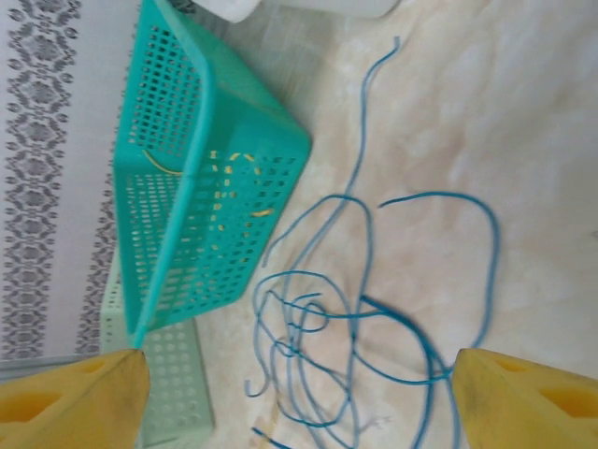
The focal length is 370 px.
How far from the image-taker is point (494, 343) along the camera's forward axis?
166 millimetres

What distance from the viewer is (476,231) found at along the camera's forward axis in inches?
7.00

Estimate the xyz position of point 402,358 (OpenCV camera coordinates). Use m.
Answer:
(0.059, 0.074, 0.208)

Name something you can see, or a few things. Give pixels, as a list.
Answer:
- blue cables (373,318)

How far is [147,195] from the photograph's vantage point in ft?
1.64

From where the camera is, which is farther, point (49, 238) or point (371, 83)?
point (49, 238)

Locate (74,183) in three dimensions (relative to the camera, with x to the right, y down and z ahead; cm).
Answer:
(-36.7, -7.3, 59.4)

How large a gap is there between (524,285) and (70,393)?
0.17 meters

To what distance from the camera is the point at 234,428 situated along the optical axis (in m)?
0.37

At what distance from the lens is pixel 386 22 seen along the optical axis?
0.792 ft

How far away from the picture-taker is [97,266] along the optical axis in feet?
2.35

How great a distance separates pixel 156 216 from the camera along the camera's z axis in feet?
1.54

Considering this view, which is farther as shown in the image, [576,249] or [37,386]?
[576,249]

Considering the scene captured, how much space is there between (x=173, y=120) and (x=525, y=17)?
1.513 feet

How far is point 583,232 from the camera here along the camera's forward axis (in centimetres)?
14.2

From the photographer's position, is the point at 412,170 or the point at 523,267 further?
the point at 412,170

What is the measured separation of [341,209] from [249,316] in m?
0.17

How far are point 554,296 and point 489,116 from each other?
0.288 ft
